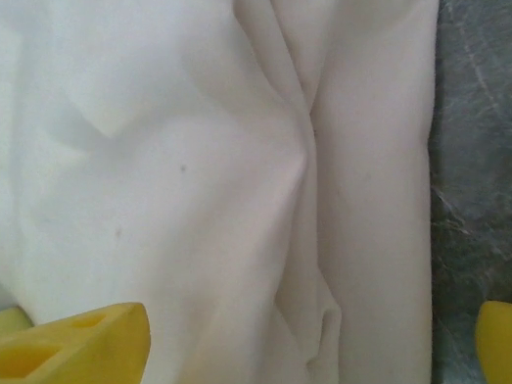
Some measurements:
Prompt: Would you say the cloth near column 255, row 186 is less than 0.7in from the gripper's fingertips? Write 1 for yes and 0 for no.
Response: 0

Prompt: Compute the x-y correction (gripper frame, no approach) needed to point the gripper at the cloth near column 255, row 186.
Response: 0.6in left / 1.0in up

